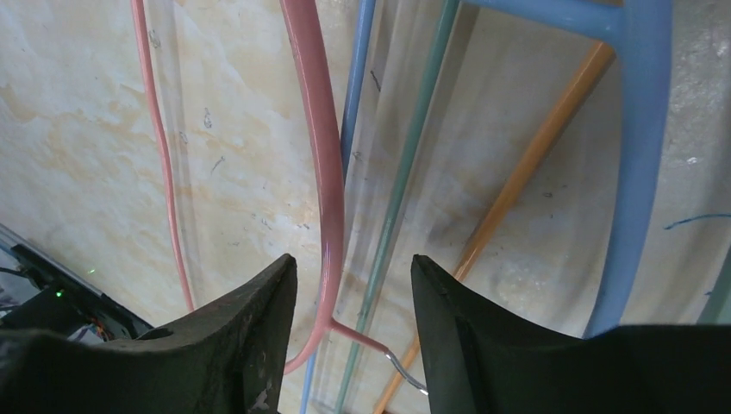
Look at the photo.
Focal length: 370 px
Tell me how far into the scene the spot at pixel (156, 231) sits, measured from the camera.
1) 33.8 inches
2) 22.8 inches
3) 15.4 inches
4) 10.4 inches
4
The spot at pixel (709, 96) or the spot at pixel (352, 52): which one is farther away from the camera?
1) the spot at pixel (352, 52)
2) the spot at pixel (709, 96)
1
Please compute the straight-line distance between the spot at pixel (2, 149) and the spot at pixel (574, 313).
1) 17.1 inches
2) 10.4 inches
1
